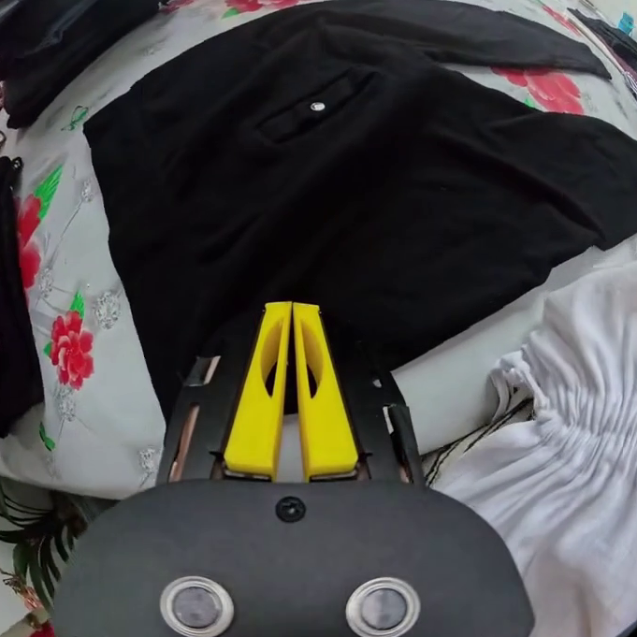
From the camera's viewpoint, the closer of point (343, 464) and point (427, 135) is point (343, 464).
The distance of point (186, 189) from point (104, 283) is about 10.8 cm.
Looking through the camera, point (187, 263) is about 16.9 cm away.
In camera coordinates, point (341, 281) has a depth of 17.3 cm.
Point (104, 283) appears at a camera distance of 17.5 cm.
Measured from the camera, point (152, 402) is 17.0 cm away.
